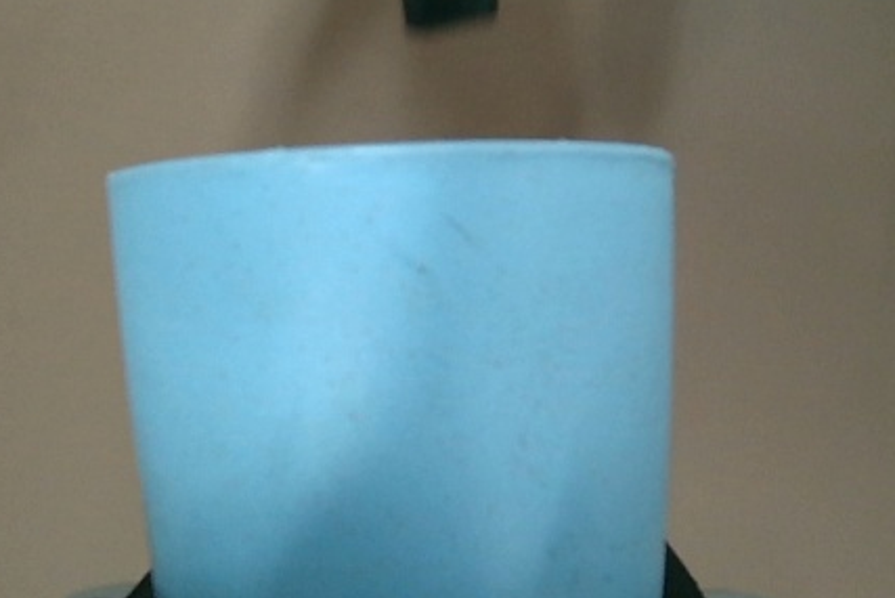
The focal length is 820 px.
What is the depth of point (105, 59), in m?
0.426
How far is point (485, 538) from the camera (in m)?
0.087
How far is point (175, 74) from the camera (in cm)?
42.2
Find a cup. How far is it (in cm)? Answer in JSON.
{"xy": [399, 349], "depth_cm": 8.3}
